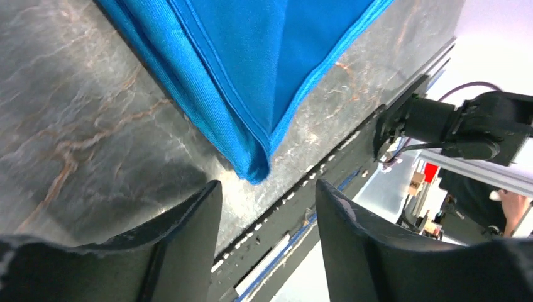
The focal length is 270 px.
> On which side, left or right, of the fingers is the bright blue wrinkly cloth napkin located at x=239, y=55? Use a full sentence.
The lateral correction needed for the bright blue wrinkly cloth napkin located at x=239, y=55 is to the left.
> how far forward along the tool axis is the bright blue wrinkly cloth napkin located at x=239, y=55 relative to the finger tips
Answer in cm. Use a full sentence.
The approach-axis offset between the TCP and the bright blue wrinkly cloth napkin located at x=239, y=55 is 3.1 centimetres.
